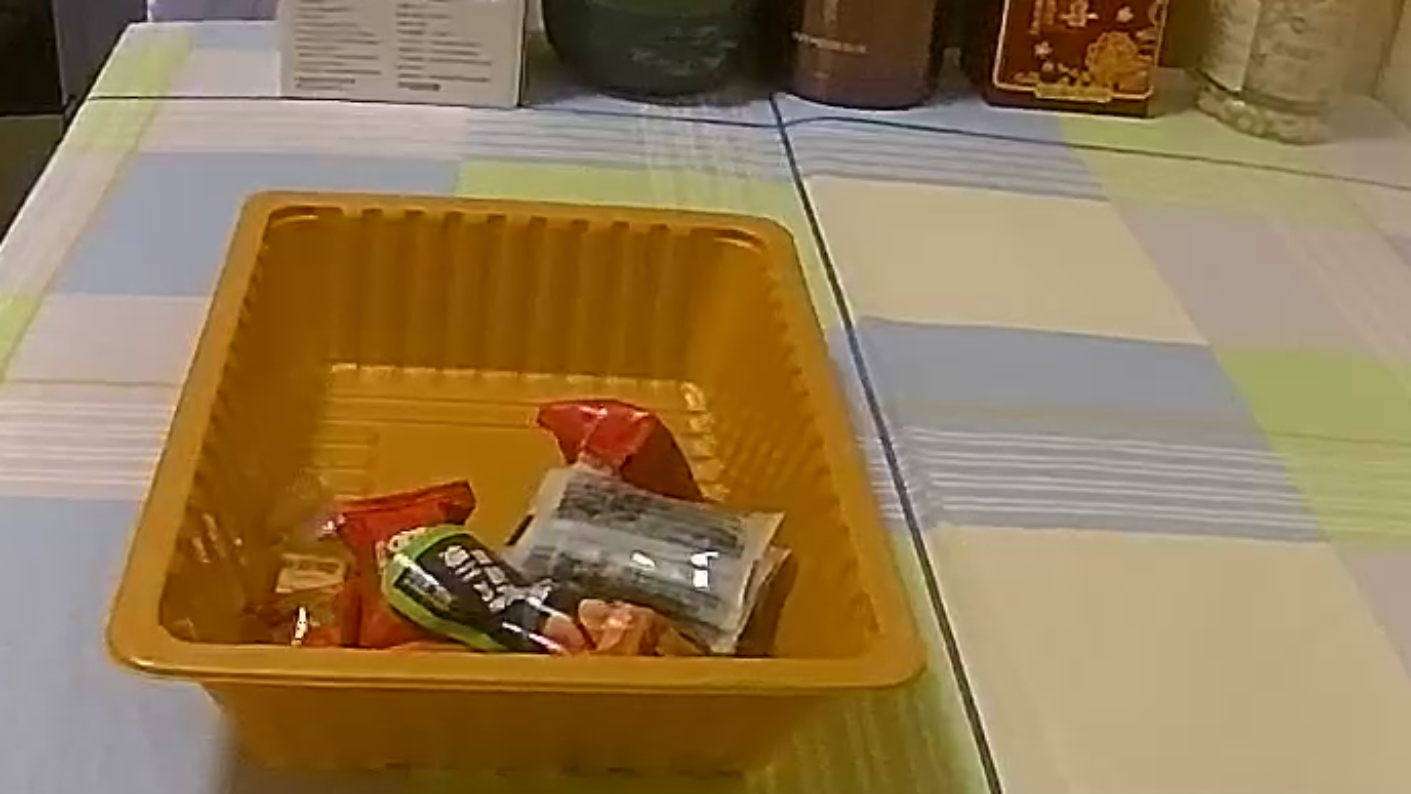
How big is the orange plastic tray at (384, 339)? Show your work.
Real span ~ 21.3 cm
Opposite edges: (154, 480), (867, 488)
Apparent span = sqrt((867 - 154)**2 + (488 - 480)**2) = 713 px
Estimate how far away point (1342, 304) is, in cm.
70.8
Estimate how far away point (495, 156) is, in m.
0.766
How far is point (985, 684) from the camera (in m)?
0.486
